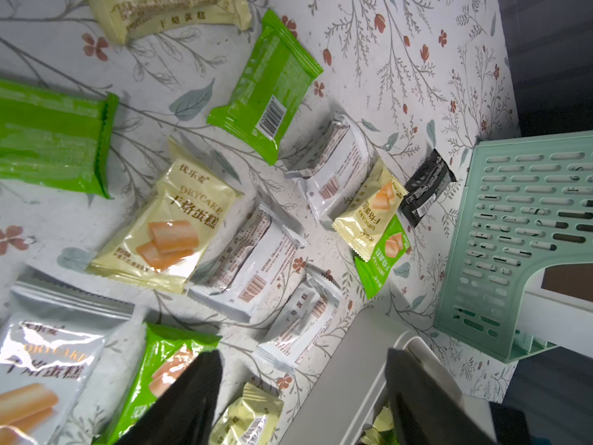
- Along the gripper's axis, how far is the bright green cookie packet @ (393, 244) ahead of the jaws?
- 16.8 cm
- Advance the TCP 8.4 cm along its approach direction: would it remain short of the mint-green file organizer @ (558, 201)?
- yes
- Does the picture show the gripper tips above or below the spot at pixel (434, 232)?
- below
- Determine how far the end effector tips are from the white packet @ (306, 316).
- 11.8 cm
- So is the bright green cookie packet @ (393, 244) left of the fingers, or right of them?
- right
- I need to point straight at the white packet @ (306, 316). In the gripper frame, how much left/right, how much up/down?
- right by 0.6 cm / down by 7.4 cm
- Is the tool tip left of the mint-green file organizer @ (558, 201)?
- yes
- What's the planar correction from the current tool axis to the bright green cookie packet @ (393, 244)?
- right by 10.1 cm / down by 5.4 cm
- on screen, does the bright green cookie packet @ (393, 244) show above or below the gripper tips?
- above
